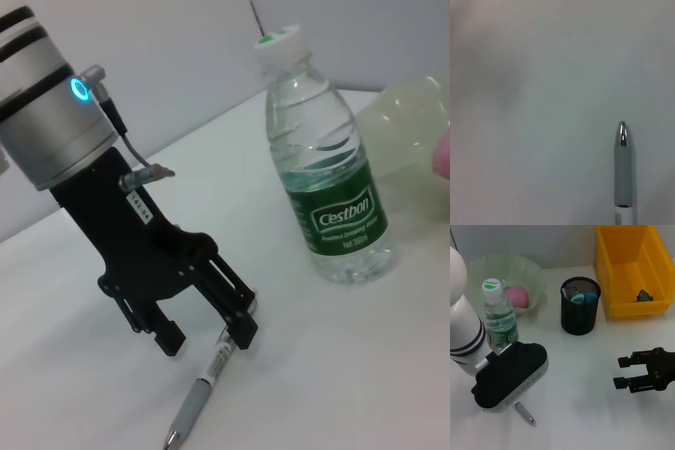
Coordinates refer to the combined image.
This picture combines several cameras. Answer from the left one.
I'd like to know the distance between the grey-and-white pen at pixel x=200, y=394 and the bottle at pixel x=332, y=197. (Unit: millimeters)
About 151 millimeters.
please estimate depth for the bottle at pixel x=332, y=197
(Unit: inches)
Looks like 14.4 inches.
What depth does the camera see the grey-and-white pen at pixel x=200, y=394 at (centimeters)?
Roughly 35.8 centimeters.
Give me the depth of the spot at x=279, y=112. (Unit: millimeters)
It's 357 millimeters away.
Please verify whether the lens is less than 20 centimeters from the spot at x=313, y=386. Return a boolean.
False
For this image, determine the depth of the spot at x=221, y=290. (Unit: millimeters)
I'd say 340 millimeters.
